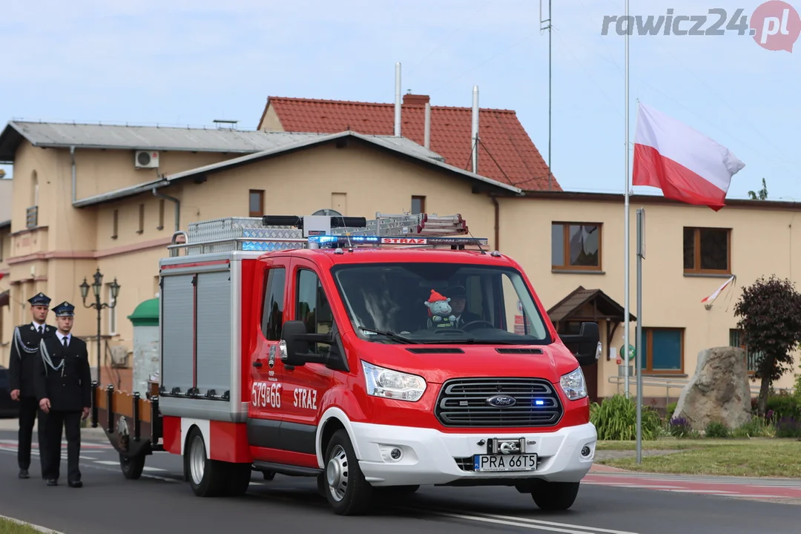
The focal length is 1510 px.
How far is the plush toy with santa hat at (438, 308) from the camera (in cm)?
1279.7
